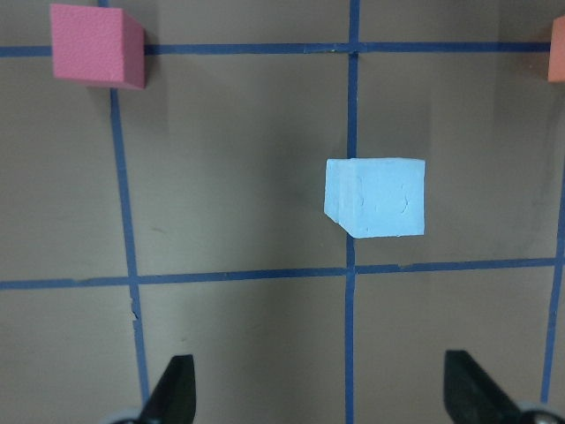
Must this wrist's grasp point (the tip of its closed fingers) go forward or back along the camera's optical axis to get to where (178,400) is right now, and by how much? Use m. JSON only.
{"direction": "back", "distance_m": 0.036}

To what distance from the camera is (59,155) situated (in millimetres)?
418

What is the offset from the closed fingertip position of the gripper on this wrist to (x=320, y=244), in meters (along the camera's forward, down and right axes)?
(0.291, -0.024, 0.027)

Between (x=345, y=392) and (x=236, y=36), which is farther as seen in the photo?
(x=345, y=392)

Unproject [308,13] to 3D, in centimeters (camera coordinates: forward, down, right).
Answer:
(40.7, -19.9, 2.4)

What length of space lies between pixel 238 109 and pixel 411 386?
1.241 feet

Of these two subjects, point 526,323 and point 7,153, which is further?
point 526,323

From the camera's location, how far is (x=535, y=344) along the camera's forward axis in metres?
0.490

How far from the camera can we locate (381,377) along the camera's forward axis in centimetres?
48.6

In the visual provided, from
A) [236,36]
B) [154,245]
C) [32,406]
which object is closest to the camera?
[236,36]

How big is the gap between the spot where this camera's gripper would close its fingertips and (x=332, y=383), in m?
0.357

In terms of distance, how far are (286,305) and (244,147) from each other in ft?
0.596

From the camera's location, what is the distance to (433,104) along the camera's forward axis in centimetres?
42.9

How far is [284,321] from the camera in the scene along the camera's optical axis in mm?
466

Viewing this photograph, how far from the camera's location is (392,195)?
1.074 feet

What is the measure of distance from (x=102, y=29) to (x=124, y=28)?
0.017 m

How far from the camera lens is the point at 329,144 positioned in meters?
0.432

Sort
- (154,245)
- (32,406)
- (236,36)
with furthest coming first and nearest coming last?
(32,406)
(154,245)
(236,36)

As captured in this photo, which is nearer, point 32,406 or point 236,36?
point 236,36

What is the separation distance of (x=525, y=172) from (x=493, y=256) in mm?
99

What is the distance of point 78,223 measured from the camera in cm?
43.2

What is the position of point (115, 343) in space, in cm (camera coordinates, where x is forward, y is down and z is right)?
(45.9, 14.5, -19.0)

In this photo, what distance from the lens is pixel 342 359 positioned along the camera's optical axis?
18.85 inches

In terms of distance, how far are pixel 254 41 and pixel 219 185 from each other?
148 mm

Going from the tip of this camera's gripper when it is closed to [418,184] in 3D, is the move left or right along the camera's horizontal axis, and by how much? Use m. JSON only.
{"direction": "right", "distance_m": 0.095}

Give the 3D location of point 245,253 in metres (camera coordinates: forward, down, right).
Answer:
(0.448, 0.043, -0.043)

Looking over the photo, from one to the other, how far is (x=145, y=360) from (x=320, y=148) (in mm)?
308
